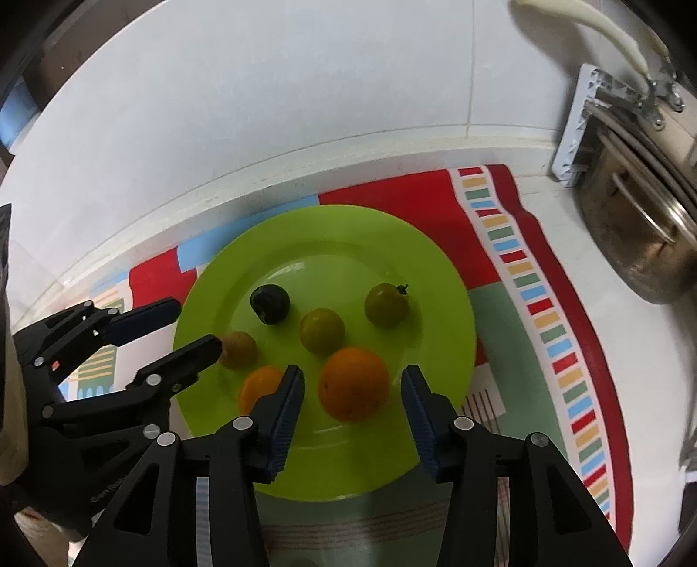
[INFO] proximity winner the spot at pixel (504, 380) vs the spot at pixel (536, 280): The spot at pixel (504, 380).
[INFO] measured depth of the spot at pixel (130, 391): 0.082 meters.
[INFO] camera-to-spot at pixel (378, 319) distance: 0.167 meters.
